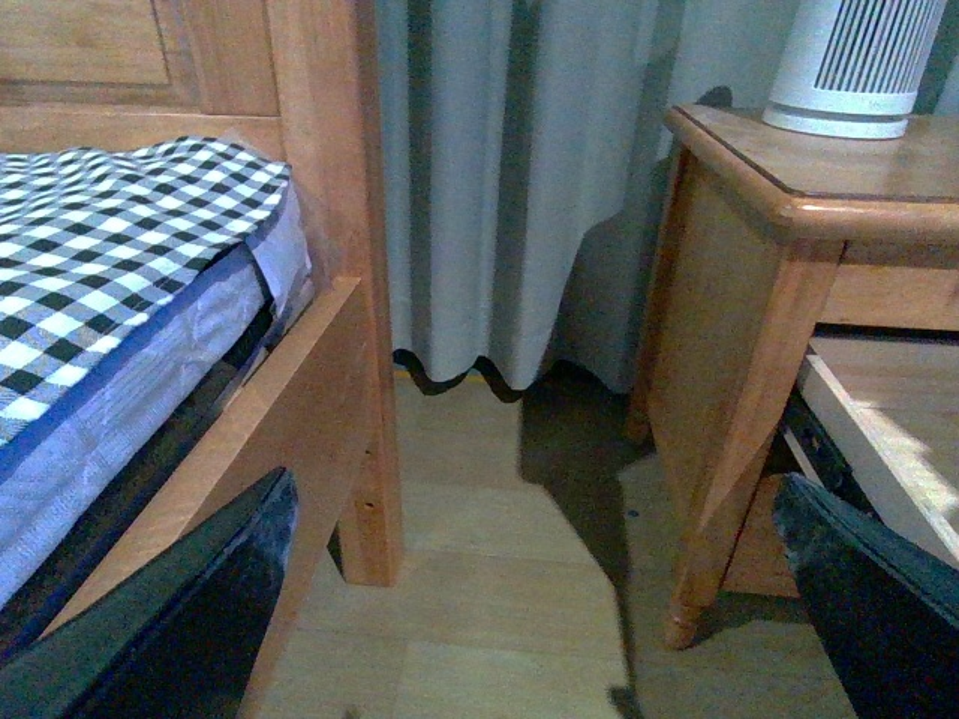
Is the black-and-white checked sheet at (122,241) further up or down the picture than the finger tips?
up
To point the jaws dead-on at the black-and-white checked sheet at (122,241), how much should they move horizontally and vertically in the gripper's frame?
left 0.181 meters, down 0.021 meters
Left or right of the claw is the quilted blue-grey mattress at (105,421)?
left
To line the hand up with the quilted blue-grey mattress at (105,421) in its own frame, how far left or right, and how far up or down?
left 0.159 meters, down 0.068 meters
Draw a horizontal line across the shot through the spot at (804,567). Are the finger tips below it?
no
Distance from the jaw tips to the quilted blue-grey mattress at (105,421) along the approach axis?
0.118 meters
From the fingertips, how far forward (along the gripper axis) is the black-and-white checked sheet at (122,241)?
0.202 meters
